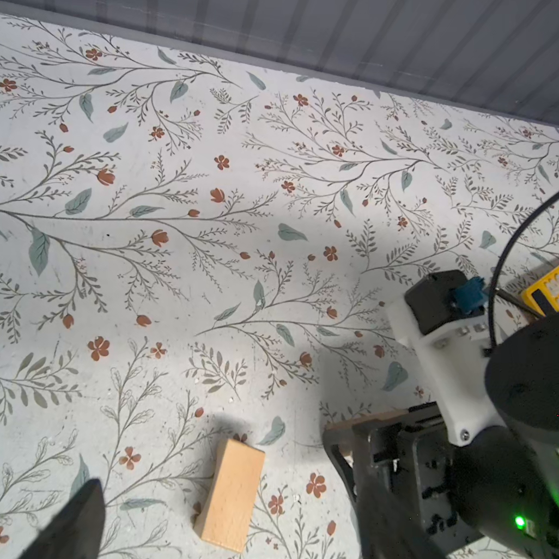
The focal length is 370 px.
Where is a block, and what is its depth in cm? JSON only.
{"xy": [224, 518], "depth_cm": 24.0}
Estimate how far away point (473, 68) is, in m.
0.52
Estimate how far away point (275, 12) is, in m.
0.44
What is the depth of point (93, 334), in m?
0.29
